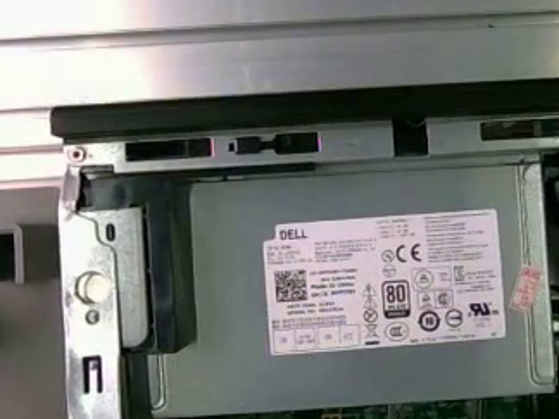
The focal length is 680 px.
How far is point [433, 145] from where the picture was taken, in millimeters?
212
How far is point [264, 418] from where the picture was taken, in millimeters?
363
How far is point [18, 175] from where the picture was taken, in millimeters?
395
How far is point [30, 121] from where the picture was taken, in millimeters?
396
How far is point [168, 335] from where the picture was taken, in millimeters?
216
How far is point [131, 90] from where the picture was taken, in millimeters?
392
